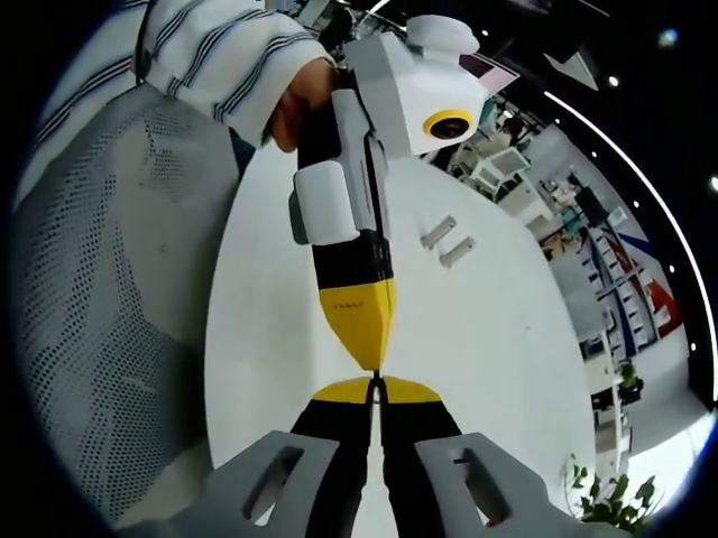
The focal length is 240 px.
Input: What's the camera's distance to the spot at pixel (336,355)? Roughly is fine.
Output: 21 centimetres
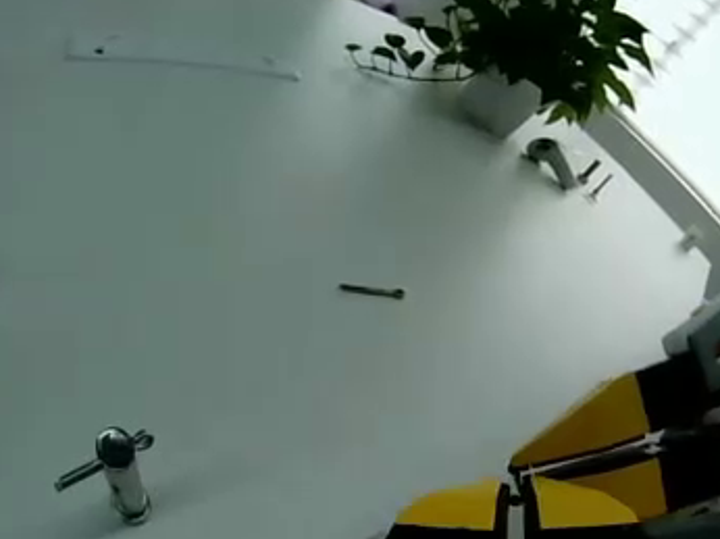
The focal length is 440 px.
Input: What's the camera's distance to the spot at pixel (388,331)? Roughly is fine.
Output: 29 centimetres
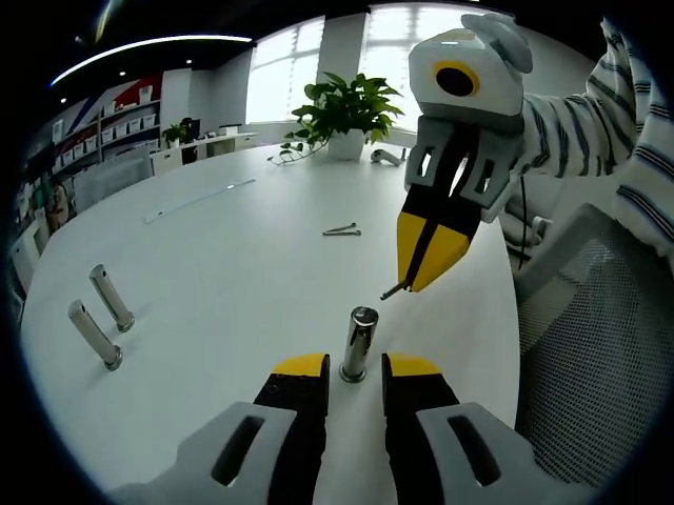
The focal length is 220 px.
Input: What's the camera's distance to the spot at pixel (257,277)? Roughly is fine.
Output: 21 centimetres
